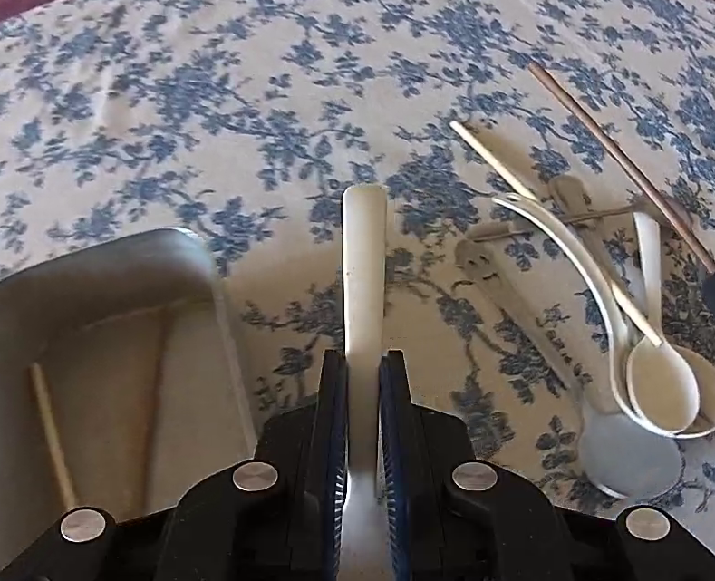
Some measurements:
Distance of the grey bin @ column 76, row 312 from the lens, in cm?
about 25.8 cm
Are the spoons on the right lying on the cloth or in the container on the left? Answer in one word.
Cloth
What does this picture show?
A black gripper holds a pale utensil above a floral tablecloth, with a grey bin on the left and a pile of spoons and sticks on the right.
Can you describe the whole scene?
A black two-jawed gripper is holding a pale utensil by its handle over a cream cloth with a blue floral pattern. To the left is a grey bin with thin sticks inside it. To the right, spoons and thin sticks lie in a loose pile.
